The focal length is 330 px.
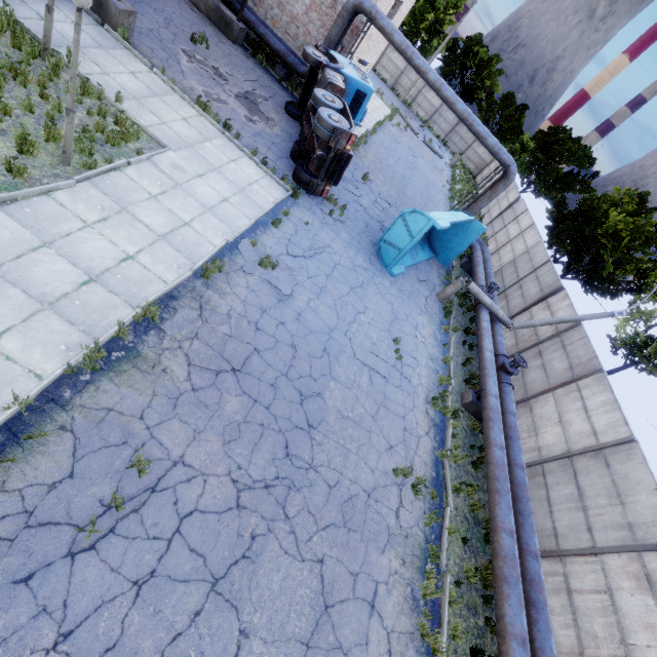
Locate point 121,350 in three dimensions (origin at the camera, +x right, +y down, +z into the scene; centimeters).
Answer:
(-385, 41, 612)

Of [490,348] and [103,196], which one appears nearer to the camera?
[103,196]

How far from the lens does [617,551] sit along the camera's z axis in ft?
27.7

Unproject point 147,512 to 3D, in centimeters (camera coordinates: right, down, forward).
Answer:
(-282, 287, 511)

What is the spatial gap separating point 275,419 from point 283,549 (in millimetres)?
2424

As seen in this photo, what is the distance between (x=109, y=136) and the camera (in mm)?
8359

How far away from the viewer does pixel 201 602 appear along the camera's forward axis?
4949 mm

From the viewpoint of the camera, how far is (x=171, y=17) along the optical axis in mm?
14430

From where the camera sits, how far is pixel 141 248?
7488 mm

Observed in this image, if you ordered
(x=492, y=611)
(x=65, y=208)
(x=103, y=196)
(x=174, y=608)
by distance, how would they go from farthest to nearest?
1. (x=492, y=611)
2. (x=103, y=196)
3. (x=65, y=208)
4. (x=174, y=608)

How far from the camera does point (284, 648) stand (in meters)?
5.26

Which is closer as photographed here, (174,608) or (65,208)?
(174,608)

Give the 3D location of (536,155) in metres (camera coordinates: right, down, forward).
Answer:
(19.93, -16.59, 31.50)

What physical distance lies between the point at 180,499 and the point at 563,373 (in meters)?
14.2

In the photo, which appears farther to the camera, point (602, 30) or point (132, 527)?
point (602, 30)

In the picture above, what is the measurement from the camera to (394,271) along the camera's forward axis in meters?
14.1

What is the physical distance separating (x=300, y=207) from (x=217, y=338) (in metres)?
7.20

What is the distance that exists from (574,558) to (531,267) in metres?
15.3

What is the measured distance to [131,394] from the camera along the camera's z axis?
584 centimetres

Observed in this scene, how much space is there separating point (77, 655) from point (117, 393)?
3380 millimetres

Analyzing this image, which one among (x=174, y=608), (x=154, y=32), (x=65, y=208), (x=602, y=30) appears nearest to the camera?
(x=174, y=608)

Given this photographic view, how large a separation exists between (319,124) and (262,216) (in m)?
4.04

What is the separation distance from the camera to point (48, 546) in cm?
430
